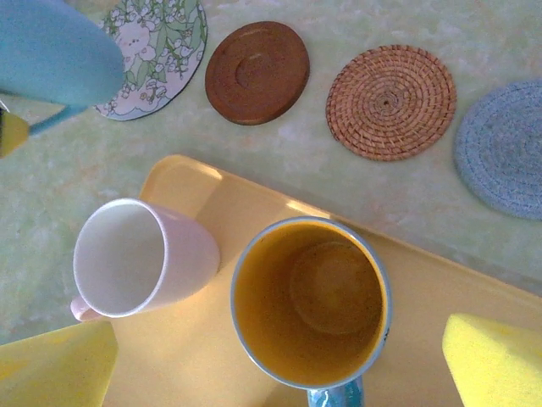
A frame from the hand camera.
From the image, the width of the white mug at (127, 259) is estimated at 4.0 inches.
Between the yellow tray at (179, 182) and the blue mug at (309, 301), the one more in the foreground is the blue mug.
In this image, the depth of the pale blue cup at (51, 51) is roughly 8.8 inches.
